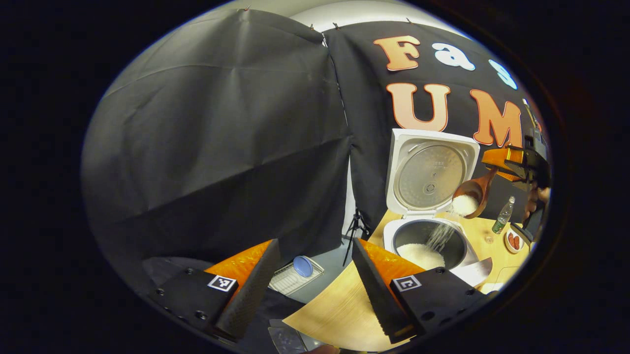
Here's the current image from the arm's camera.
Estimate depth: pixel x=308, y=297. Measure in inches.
32.7
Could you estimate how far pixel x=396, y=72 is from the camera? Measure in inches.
22.6
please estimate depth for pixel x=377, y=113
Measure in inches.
31.5
